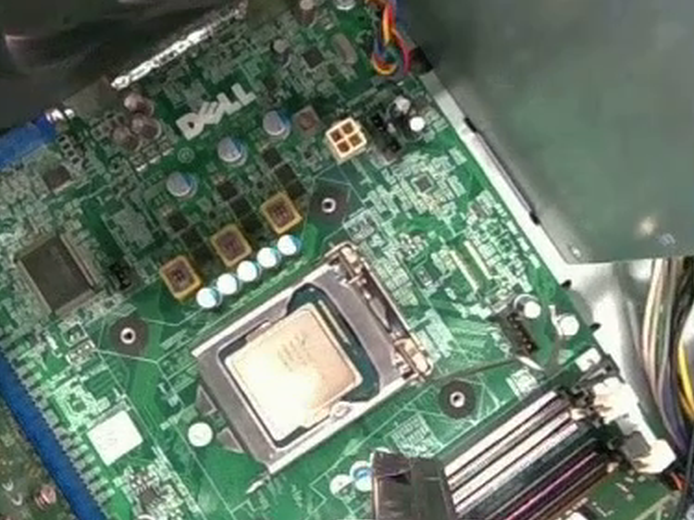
Question: Tell me how far into the scene the cpu at <289, 363> sits, measured from the camera. Spell it out.
Answer: twenty-three centimetres

Question: Give me the difference in range between the green motherboard at <126, 428> and the grey metal box at <644, 21>, the first being farther. Spell it out.
Answer: ten centimetres

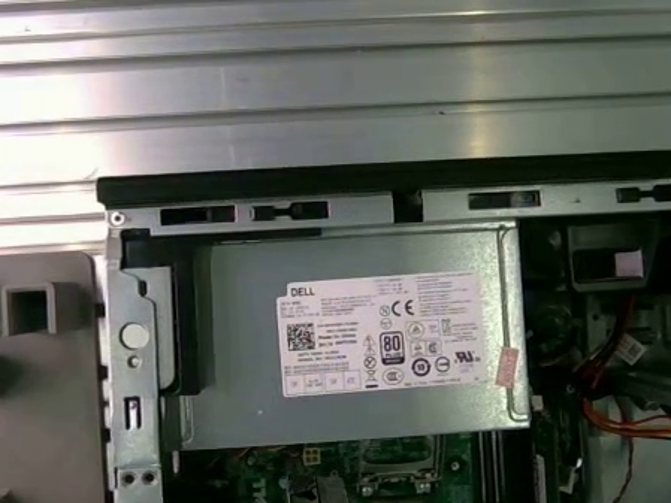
Question: Tell me how far into the scene the power supply at <356, 332> sits, measured from the camera. Spell it out.
Answer: twenty-two centimetres

Question: Give me the difference in range between pixel <395, 81> and pixel <262, 332>, the first being farther. Spell it out.
Answer: eighteen centimetres

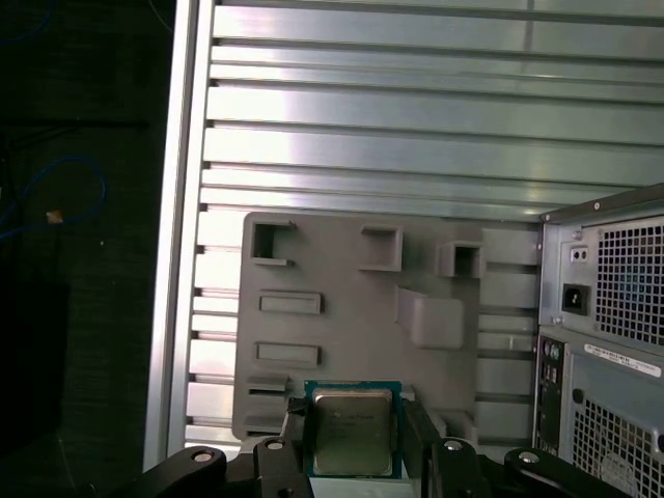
Question: Tell me how far into the scene pixel <621, 147> sits, measured from the camera. Spell it out.
Answer: thirty-eight centimetres

